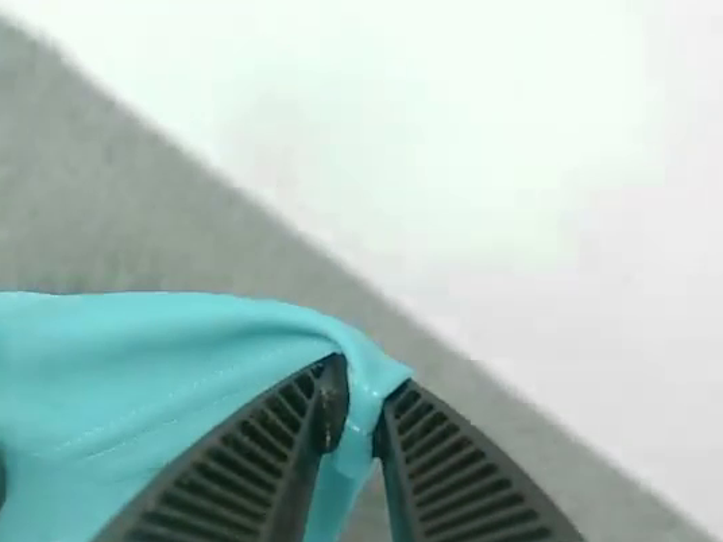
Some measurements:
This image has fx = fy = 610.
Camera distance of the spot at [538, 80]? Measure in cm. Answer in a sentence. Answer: I'd say 36 centimetres.
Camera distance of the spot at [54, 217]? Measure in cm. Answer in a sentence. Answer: I'd say 44 centimetres.
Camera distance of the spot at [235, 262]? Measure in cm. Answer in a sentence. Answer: I'd say 47 centimetres.
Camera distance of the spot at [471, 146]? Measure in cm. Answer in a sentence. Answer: I'd say 40 centimetres.
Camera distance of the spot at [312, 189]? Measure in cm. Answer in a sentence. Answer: I'd say 47 centimetres.
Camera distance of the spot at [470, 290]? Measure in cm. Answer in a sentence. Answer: I'd say 47 centimetres.
